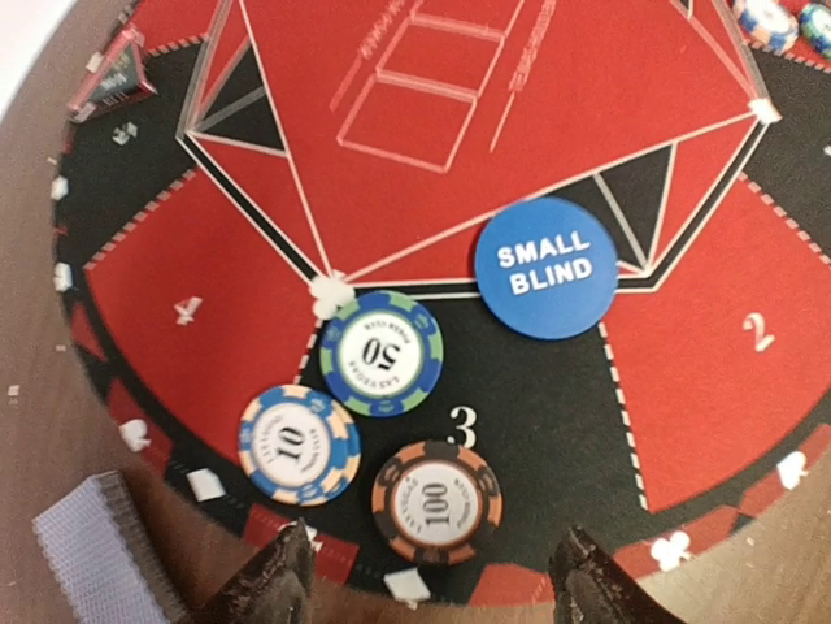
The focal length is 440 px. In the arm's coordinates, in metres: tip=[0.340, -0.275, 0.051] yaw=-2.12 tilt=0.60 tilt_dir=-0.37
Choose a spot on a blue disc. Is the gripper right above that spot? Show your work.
Blue disc: at (547, 256)
Where the gripper would land: (445, 515)
Error right in the image ≈ 0.033 m
Error up in the image ≈ 0.082 m
Image right, in the arm's axes = (cos(yaw), sin(yaw)) = (cos(-2.12), sin(-2.12)) = (-0.522, -0.853)
Image up, in the arm's axes = (-sin(yaw), cos(yaw)) = (0.853, -0.522)
Move = error right × image right + error up × image up = 0.033 × (-0.522, -0.853) + 0.082 × (0.853, -0.522) = (0.053, -0.071) m
Target = tip + move = (0.340, -0.275) + (0.053, -0.071) = (0.393, -0.346) m
Length of the move = √(0.053² + (-0.071)²) = 0.089 m
Lined up (within 0.02 m)? 0.089 ≥ 0.02, so no
